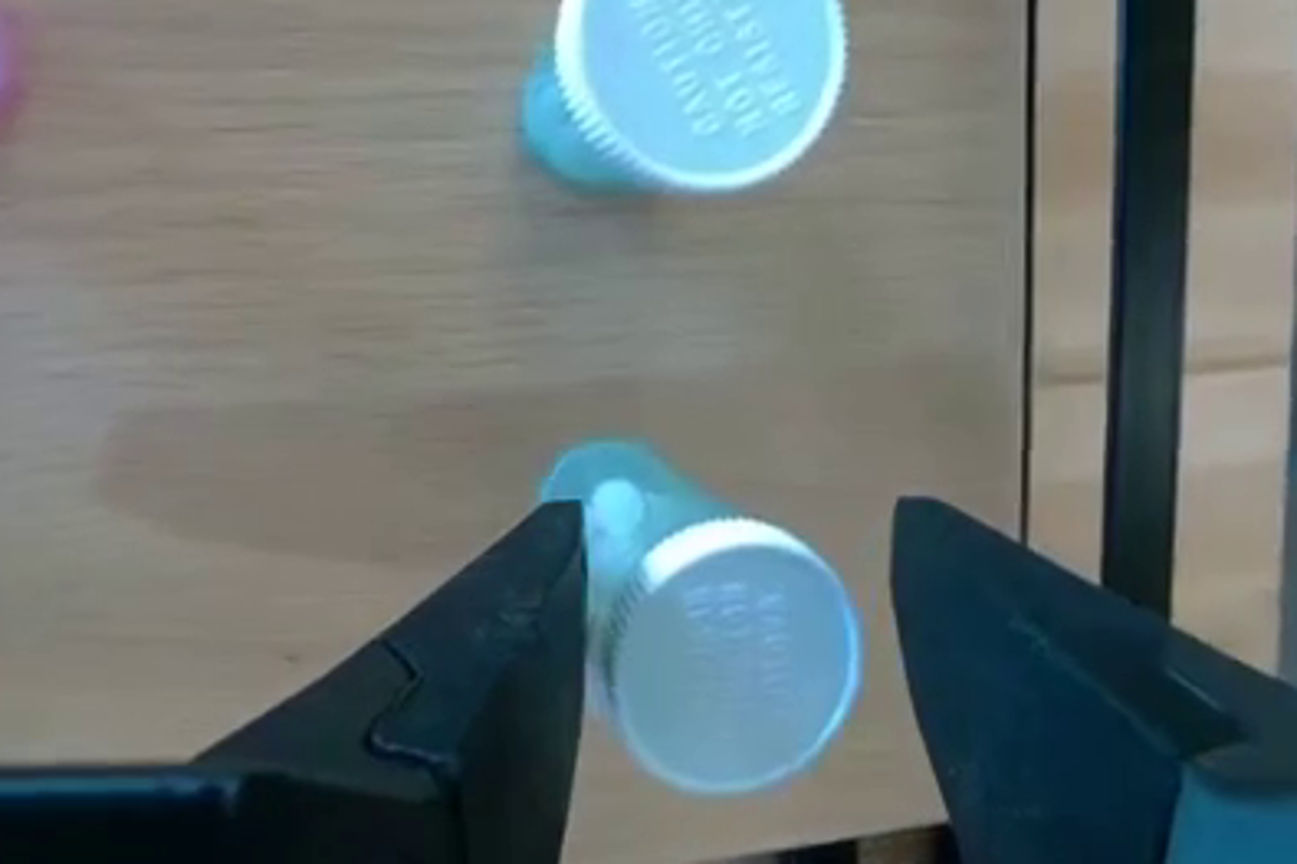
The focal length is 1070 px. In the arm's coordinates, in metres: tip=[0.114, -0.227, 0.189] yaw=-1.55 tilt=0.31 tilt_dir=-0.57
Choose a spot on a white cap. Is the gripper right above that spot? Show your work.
White cap: at (724, 655)
Going straight down, the gripper lands at: (758, 540)
Gap right in the image ≈ -0.006 m
Gap up in the image ≈ -0.008 m
Image right, in the arm's axes = (cos(yaw), sin(yaw)) = (cos(-1.55), sin(-1.55)) = (0.021, -1.000)
Image up, in the arm's axes = (-sin(yaw), cos(yaw)) = (1.000, 0.021)
Move = gap right * image right + gap up * image up = -0.006 * (0.021, -1.000) + (-0.008) * (1.000, 0.021) = (-0.008, 0.006) m
New position = tip + move = (0.114, -0.227) + (-0.008, 0.006) = (0.106, -0.221) m
Distance to move = sqrt((-0.008)^2 + 0.006^2) = 0.010 m
Lined up (within 0.02 m)? 0.010 < 0.02, so yes
